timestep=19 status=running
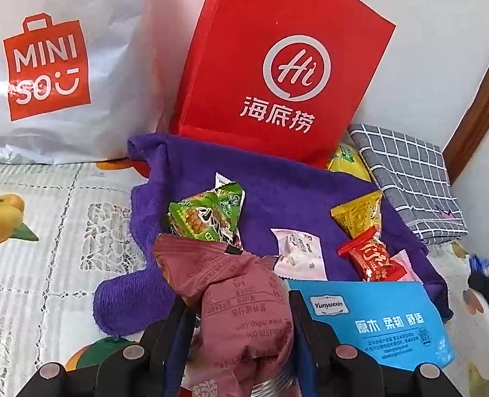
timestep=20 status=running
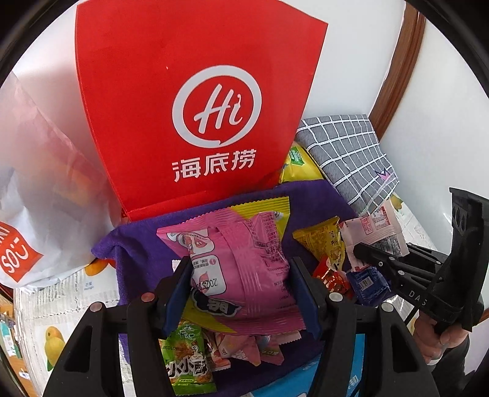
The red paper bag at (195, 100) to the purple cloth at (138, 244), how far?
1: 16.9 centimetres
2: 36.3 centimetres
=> 1
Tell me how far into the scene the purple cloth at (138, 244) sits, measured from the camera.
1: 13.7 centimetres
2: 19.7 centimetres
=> 2
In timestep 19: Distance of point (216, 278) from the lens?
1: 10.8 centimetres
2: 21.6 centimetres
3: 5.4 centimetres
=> 1
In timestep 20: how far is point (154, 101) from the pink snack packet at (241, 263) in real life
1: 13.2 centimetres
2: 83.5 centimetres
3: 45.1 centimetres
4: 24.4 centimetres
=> 1
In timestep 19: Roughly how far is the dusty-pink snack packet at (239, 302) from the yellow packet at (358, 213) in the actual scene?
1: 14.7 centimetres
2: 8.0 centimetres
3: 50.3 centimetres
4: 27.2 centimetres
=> 4
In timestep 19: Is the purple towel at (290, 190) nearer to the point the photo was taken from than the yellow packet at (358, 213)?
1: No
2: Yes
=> 1
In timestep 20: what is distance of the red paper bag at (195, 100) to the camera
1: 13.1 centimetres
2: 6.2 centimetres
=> 1
